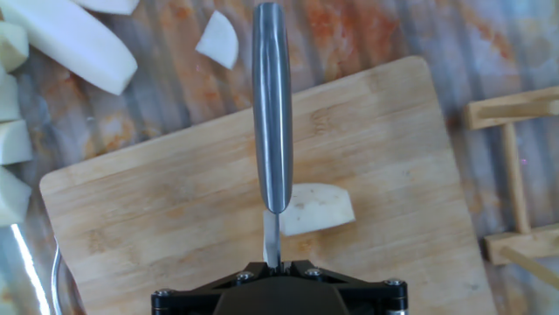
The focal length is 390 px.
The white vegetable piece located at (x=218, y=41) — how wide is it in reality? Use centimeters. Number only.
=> 3.1
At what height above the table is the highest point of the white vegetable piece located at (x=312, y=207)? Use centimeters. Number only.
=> 5.0
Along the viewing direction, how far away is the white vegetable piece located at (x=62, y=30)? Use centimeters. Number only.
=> 31.3
